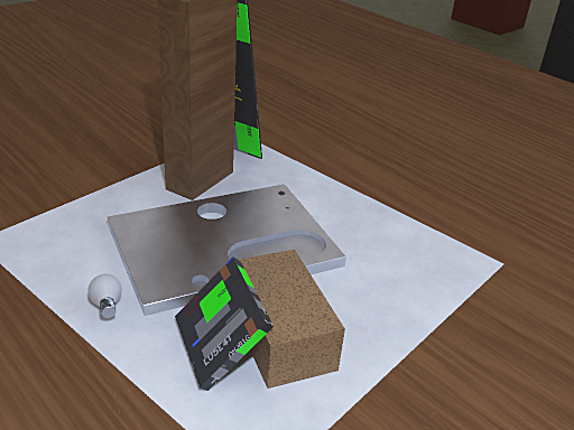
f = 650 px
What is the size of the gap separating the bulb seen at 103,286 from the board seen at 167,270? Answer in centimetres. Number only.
1.3

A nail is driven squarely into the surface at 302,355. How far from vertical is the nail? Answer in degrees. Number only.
90

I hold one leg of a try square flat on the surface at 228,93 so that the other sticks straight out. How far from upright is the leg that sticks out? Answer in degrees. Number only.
90

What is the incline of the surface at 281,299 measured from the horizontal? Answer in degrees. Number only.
0

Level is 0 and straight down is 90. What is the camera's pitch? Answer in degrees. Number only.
34

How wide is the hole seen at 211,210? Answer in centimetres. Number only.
3.3

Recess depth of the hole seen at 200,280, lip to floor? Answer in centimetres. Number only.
0.7

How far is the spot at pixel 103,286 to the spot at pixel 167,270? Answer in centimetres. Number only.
7.0

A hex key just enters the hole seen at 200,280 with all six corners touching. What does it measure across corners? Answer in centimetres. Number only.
1.7

